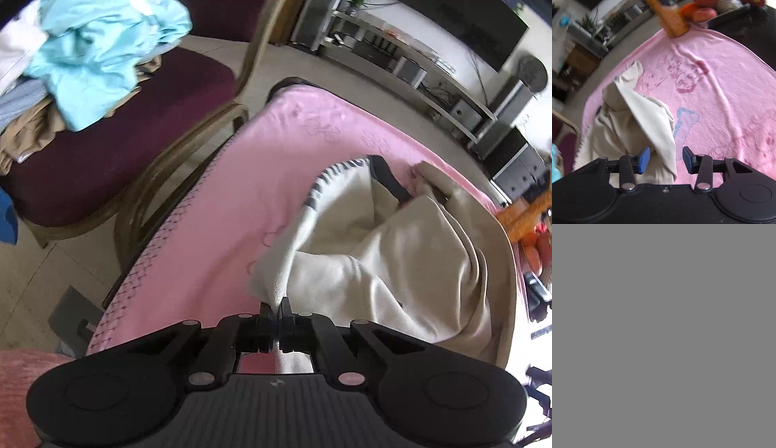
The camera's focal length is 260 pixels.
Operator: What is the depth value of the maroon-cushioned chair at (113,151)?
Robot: 19.5 centimetres
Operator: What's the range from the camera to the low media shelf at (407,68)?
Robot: 152.7 centimetres
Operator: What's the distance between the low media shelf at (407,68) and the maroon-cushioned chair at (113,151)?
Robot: 222.3 centimetres
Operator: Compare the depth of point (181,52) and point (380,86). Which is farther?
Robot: point (380,86)
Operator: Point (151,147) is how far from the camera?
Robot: 22.9 centimetres
